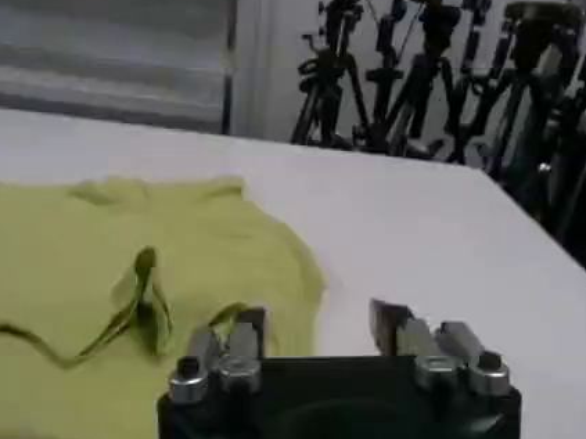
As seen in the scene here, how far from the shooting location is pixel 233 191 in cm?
53.0

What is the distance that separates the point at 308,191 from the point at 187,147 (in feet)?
0.678

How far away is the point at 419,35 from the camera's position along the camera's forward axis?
129.6cm

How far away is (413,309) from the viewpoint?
0.387 m

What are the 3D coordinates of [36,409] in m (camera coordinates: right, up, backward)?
(-0.139, -0.103, -0.253)

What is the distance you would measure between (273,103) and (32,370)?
150.2 cm

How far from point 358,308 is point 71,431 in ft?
0.729

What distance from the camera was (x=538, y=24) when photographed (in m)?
1.189

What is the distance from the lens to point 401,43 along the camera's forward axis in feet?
4.203

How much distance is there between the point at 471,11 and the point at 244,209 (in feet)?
3.653

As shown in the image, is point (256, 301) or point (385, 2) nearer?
point (256, 301)

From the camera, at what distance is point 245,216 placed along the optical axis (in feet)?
1.569

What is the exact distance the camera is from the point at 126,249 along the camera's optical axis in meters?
0.405

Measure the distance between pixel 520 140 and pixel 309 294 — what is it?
115.6 centimetres

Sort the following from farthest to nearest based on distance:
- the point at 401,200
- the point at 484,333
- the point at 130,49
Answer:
the point at 130,49 → the point at 401,200 → the point at 484,333

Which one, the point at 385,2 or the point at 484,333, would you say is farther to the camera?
the point at 385,2

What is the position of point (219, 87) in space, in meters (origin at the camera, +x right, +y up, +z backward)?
(-0.210, 0.378, -1.332)

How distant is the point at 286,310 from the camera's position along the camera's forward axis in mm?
347

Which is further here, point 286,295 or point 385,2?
point 385,2

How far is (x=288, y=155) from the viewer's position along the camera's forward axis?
68.9cm

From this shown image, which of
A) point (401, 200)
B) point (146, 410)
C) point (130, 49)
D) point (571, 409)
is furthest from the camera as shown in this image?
point (130, 49)

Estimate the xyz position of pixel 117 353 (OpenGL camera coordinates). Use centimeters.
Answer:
(-11.2, -8.6, -29.7)

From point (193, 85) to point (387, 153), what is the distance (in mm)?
584
